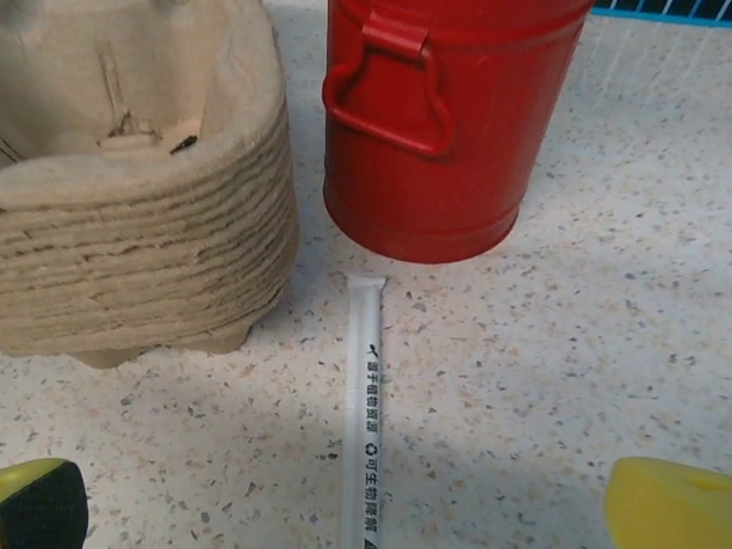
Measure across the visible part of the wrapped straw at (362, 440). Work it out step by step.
Physical size ≈ 1.2 cm
Endpoints: (343, 440), (380, 441)
Size in pixels = √((380 - 343)² + (441 - 440)²) = 37 px
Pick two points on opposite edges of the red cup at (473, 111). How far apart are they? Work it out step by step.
Physical size ≈ 8.1 cm
Endpoints: (326, 111), (553, 111)
Size in pixels = 553 - 326 = 227 px
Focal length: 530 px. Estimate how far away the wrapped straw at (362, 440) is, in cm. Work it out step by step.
Depth = focal length × physical size / size in pixels = 530 × 1.2 / 37 = 17.2 cm
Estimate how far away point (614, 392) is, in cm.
18.6
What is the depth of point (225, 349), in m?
0.193
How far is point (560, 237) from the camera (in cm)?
23.4
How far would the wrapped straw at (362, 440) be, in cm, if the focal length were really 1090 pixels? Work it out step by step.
Depth = focal length × physical size / size in pixels = 1090 × 1.2 / 37 = 35.4 cm
